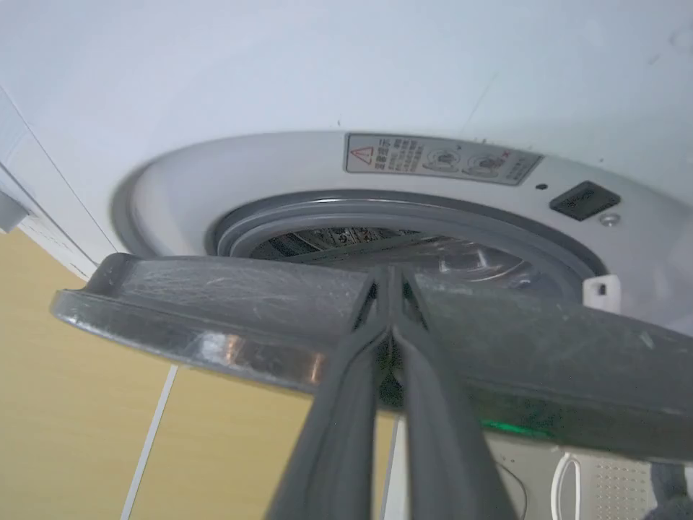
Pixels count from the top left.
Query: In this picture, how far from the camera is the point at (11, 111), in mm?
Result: It's about 151 millimeters away.
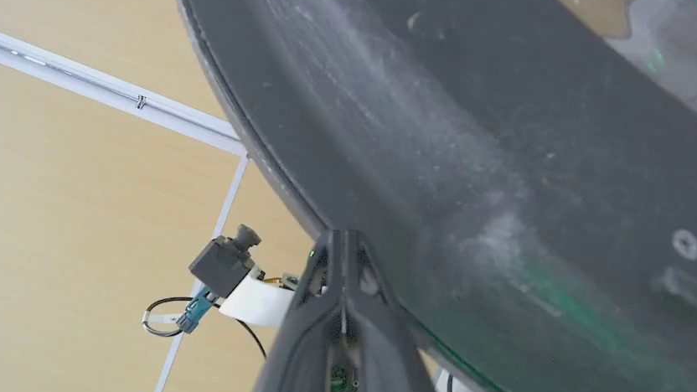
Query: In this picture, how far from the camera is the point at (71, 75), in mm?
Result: It's about 1014 millimeters away.
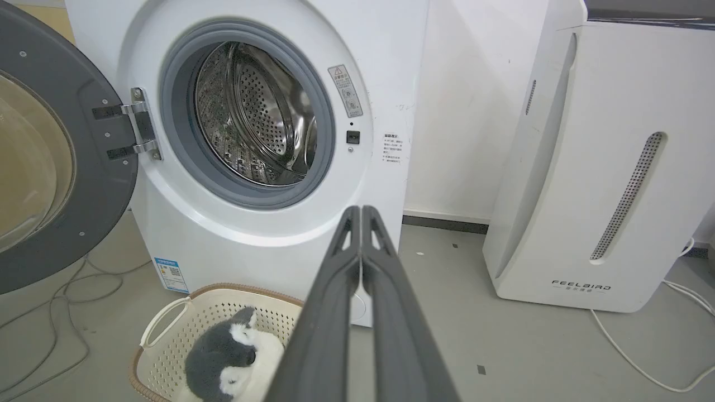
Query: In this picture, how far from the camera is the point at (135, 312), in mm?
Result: It's about 701 millimeters away.
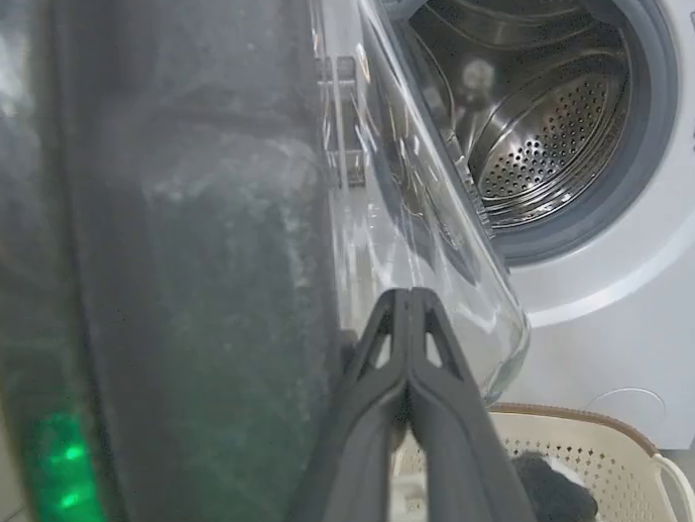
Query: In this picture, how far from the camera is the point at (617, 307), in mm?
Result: It's about 547 millimeters away.
